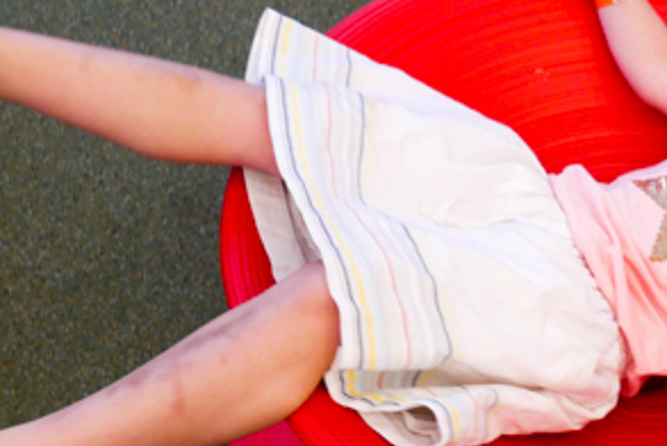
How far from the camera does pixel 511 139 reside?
1.18 meters

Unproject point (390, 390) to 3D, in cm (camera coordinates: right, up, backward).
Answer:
(5, -15, -97)

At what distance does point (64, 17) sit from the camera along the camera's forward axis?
5.99 feet

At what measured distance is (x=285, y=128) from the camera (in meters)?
1.06

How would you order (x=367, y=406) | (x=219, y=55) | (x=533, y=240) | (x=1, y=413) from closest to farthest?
(x=367, y=406) → (x=533, y=240) → (x=1, y=413) → (x=219, y=55)

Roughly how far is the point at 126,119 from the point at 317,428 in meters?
0.41

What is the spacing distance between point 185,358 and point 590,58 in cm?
62

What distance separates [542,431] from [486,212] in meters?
0.24

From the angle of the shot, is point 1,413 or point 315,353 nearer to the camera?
point 315,353

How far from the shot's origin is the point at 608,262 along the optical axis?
112cm

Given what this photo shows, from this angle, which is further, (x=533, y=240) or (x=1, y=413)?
(x=1, y=413)

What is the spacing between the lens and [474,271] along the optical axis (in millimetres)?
1009

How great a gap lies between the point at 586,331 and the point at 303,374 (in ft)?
0.99

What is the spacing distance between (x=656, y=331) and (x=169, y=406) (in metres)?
0.51

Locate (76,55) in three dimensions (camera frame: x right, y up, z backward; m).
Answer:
(-0.25, 0.16, -1.14)

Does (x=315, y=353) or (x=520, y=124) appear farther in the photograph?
(x=520, y=124)

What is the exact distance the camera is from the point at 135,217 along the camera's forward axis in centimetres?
165

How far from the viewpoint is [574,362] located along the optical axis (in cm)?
101

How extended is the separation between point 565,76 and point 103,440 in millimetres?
680

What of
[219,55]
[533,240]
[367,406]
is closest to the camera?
[367,406]

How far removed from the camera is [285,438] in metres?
1.37

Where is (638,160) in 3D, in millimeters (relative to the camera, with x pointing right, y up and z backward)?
(383, 81, -1309)

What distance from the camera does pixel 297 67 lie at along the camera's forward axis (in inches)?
45.1
